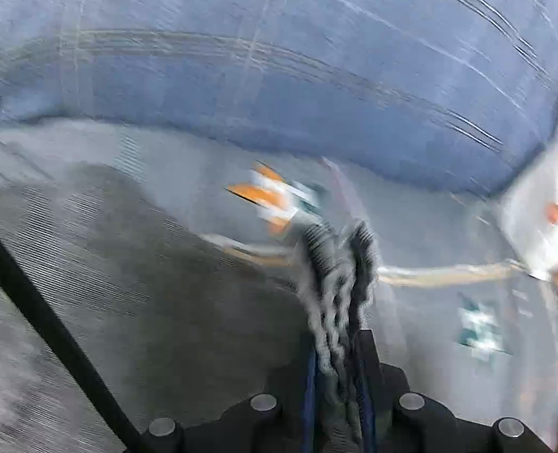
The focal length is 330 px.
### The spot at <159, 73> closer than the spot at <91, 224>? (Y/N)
N.

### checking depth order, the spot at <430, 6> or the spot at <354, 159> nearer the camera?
The spot at <430, 6>.

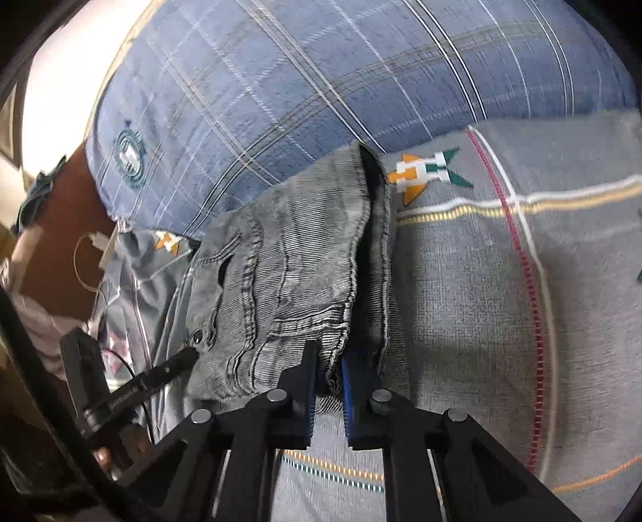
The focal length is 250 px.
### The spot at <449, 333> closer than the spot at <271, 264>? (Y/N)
Y.

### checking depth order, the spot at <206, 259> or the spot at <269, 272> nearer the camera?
The spot at <269, 272>.

